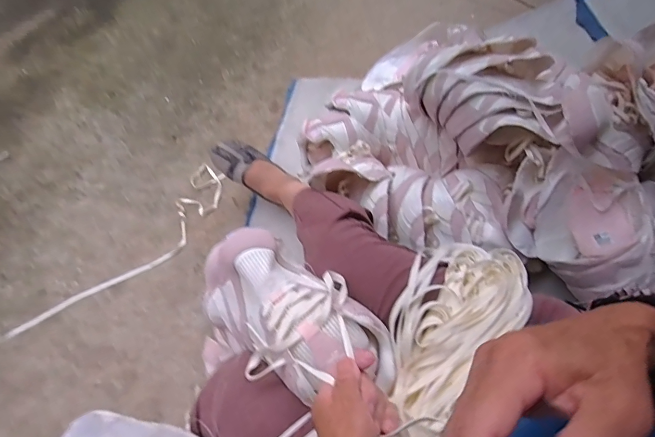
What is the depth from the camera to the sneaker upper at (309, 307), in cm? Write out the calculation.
Opposite edges: (202, 349), (392, 348)
Real size across the view ≈ 21.3 cm
Apparent size = √((392 - 202)² + (349 - 348)²) = 190 px
Focal length ≈ 380 px
Distance = focal length · real size / apparent size = 380 · 21.3 / 190 = 42.6 cm
